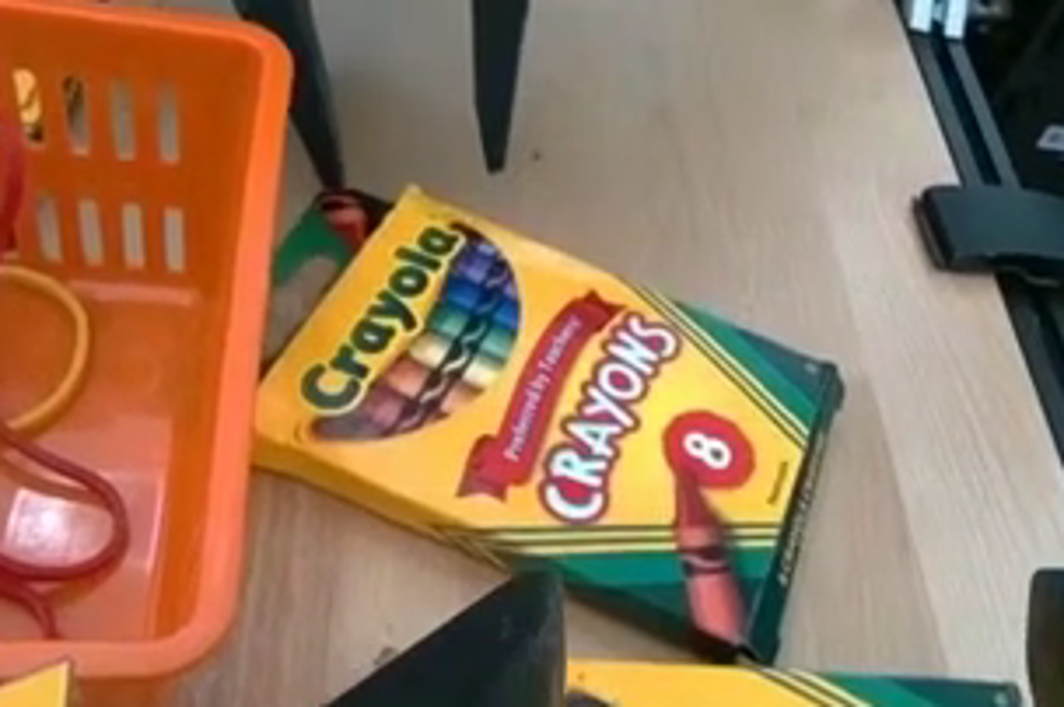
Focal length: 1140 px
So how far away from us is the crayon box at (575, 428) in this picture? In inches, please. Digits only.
8.5
